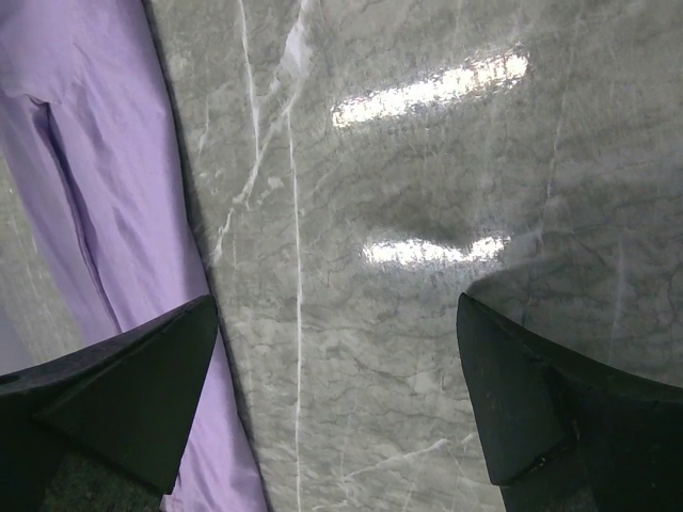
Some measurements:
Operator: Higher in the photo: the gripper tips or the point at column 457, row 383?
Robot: the gripper tips
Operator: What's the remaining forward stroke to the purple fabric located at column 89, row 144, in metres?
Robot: 0.130
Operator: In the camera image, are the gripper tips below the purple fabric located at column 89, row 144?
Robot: yes
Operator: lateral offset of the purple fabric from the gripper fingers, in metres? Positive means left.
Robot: +0.154
